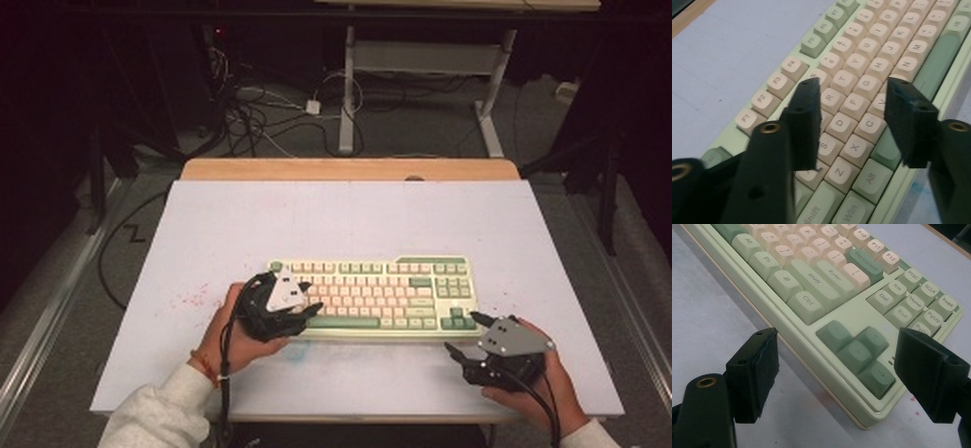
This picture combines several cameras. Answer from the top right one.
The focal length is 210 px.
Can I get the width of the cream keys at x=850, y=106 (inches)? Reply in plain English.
For the cream keys at x=850, y=106, the width is 0.7 in.
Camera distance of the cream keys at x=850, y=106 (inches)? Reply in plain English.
The photo places the cream keys at x=850, y=106 at a depth of 6.0 in.
